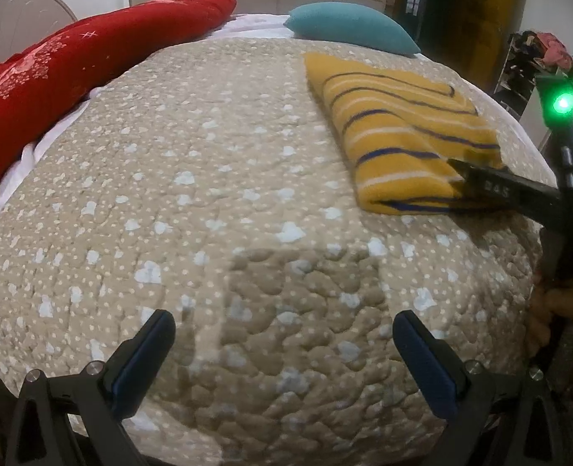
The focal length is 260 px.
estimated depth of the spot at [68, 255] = 5.5 inches.
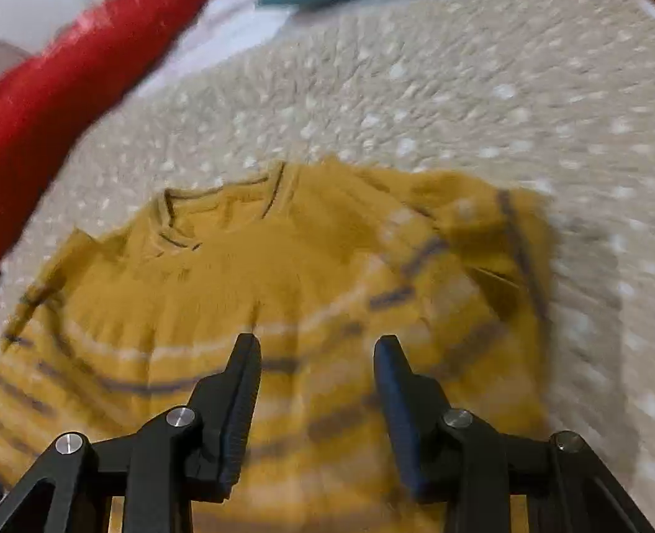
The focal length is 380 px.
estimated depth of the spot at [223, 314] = 8.5 inches.
